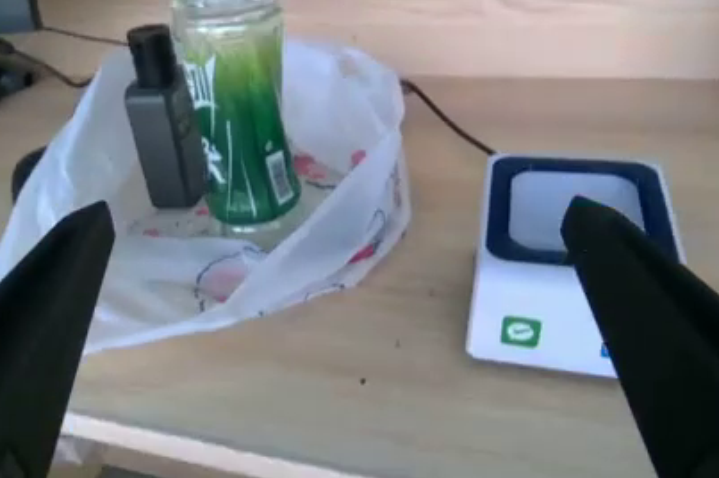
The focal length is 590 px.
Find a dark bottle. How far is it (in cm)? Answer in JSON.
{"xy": [156, 98], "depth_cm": 38.0}
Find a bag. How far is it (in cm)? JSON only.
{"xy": [191, 280], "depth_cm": 36.5}
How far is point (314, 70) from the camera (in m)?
0.491
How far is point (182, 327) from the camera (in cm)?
32.4
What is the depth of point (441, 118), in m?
0.531
